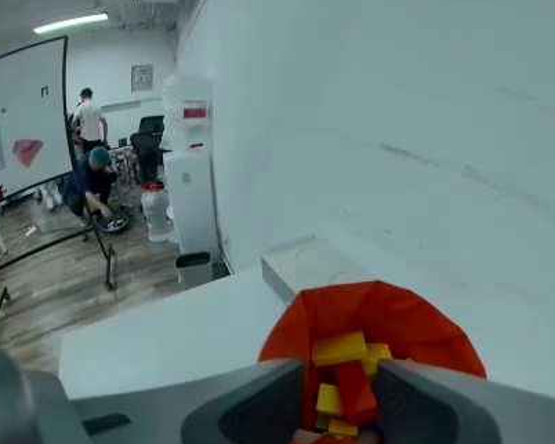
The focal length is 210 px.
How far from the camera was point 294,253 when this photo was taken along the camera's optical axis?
16.71 inches

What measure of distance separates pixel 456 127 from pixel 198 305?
50.2cm

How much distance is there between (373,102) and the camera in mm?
287

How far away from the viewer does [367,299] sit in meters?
0.177

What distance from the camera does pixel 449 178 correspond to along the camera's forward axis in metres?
0.198

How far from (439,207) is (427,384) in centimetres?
23.6

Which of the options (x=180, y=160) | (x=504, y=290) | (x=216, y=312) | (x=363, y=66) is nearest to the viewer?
(x=504, y=290)

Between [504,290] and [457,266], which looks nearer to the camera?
[504,290]

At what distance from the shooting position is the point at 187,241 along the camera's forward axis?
148.5 cm

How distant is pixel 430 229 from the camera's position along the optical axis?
230 mm

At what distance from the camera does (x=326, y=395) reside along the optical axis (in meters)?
0.165

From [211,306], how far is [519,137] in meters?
0.523

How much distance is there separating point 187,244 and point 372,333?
1.493m

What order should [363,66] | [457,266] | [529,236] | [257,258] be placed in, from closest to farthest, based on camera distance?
[529,236] < [457,266] < [363,66] < [257,258]

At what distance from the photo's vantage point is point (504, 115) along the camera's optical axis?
0.423 feet

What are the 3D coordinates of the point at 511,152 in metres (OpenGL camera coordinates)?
(0.229, 0.088, -0.129)

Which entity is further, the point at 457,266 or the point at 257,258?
the point at 257,258

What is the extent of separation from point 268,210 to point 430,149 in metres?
0.529

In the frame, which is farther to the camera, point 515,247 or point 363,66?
point 363,66

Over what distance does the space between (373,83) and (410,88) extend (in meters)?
0.070

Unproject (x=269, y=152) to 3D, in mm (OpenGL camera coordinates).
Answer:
(-26, 203, -624)

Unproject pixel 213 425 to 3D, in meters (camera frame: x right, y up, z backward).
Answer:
(-0.023, -0.057, -0.045)

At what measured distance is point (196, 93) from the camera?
3.853 feet
